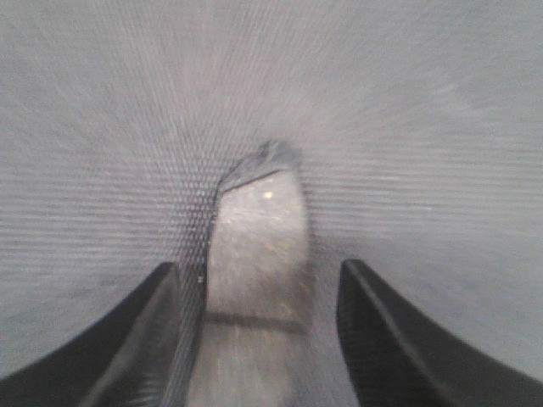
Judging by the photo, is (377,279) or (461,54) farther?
(461,54)

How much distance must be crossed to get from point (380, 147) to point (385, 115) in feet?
0.040

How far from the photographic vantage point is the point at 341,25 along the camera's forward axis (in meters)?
0.153

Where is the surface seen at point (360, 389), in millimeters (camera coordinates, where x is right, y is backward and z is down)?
(23, -98, 47)

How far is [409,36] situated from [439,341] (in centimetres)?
11.6

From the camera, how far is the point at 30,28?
14.5 cm

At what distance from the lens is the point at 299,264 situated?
153mm

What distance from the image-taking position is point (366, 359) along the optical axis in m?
0.094

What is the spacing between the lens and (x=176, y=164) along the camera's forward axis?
0.151 m

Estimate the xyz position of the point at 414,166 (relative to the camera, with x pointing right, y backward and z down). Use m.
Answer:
(0.058, -0.158, -0.007)

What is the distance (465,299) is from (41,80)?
17.6cm

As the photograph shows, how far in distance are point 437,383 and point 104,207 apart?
12.2cm

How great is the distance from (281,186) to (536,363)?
125 millimetres

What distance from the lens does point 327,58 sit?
0.154 meters

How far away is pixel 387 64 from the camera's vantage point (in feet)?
0.510

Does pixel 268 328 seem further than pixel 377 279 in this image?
Yes

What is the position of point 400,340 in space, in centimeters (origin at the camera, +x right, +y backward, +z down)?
(2.6, -7.7, 2.8)

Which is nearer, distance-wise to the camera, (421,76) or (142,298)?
(142,298)

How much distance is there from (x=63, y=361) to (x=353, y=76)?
12.8 centimetres

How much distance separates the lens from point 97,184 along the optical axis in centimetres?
15.0

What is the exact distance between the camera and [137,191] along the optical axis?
151 millimetres
